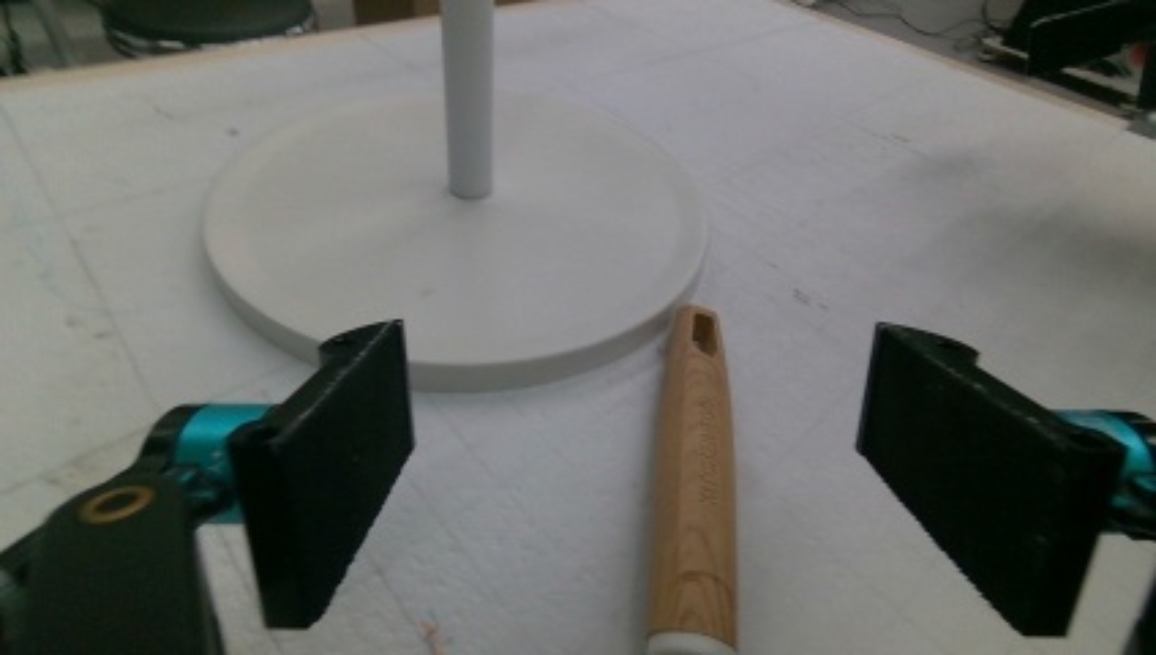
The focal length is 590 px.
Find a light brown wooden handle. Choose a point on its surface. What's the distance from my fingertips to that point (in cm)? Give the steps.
Where the fingertips would meet: at (628, 366), depth ~ 11.4 cm
Light brown wooden handle: at (696, 478), depth ~ 16.0 cm
Ahead = object depth - fingertip depth = 16.0 - 11.4 = 4.6 cm
Right of the fingertips ~ 2.2 cm
Down from the fingertips ~ 3.4 cm
Total distance = sqrt(ahead**2 + right**2 + down**2) = sqrt(4.6**2 + 2.2**2 + 3.4**2) = 6.1 cm
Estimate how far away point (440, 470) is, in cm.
17.4
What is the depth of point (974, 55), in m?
2.675
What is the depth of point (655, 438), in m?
0.191
